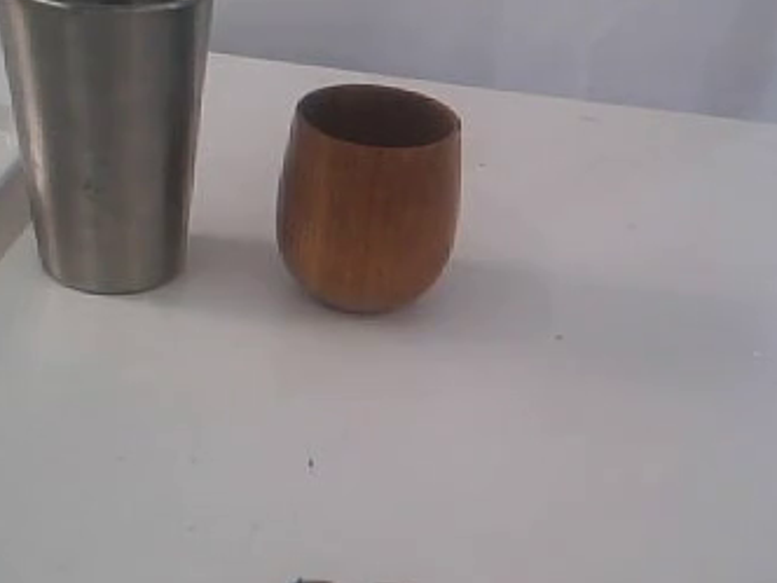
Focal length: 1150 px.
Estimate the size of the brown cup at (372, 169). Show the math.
Actual span ≈ 10.0 cm
Opposite edges: (354, 312), (383, 87)
Span in pixels = √((383 - 354)² + (312 - 87)²) = 227 px
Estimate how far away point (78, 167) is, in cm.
44.5
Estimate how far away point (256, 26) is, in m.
0.76
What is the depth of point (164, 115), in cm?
44.2
